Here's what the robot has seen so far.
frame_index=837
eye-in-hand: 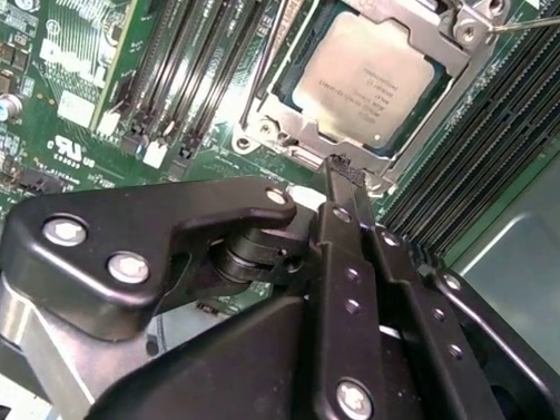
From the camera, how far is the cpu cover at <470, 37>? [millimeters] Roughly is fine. 155 mm
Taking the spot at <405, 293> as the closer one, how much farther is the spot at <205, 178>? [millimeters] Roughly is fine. 99 mm
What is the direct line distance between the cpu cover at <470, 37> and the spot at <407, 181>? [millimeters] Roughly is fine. 63 mm
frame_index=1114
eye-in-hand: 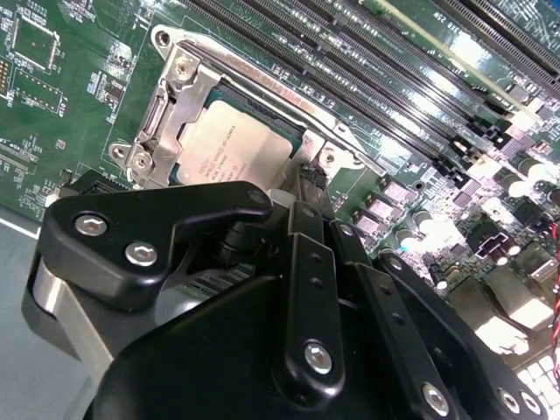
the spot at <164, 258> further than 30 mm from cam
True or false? true
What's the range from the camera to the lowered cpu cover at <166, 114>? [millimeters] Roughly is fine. 143 mm
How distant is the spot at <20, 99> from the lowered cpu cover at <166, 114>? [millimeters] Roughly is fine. 68 mm
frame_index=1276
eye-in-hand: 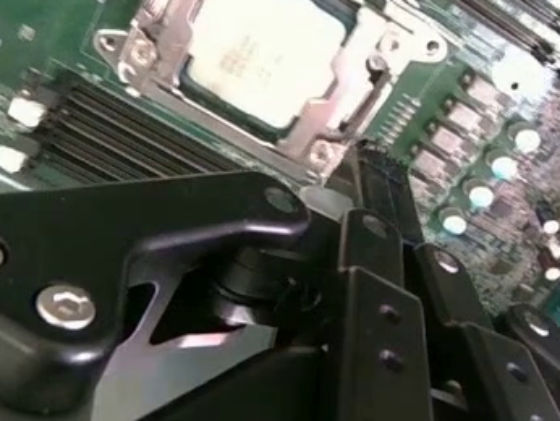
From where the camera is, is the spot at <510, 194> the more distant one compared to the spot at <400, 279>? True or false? true
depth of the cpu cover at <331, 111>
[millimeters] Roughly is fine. 218 mm
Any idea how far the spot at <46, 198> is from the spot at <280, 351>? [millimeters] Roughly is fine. 38 mm
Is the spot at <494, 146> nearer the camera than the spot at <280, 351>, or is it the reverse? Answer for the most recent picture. the spot at <280, 351>
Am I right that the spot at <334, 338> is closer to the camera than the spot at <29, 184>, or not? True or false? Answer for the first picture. true
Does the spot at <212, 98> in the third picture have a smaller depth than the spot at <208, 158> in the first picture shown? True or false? false
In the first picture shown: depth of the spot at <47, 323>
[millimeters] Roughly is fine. 70 mm
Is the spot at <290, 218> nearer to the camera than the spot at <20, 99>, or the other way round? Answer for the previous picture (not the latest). the spot at <290, 218>
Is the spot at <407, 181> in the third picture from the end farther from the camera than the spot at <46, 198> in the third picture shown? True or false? true
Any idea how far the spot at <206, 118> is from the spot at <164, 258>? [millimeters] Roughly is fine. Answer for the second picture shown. 83 mm
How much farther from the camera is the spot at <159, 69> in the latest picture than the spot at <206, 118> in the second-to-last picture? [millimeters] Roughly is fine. 76 mm
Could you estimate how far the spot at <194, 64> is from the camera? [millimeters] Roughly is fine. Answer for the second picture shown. 133 mm
